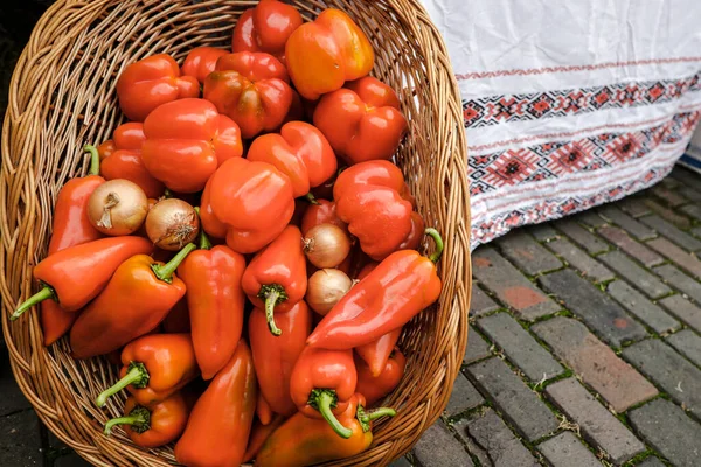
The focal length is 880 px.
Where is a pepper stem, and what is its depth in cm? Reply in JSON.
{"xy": [129, 378], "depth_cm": 72.0}
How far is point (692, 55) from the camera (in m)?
1.309
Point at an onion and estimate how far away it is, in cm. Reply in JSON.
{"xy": [117, 207], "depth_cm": 75.1}
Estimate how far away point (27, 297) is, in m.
0.722
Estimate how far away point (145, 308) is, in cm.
73.1
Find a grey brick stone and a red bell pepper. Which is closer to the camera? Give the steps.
Grey brick stone: at (595, 363), depth ≈ 103.5 cm
Red bell pepper: at (381, 300), depth ≈ 75.0 cm
Compare the depths: 75.0 < 103.5
Answer: red bell pepper
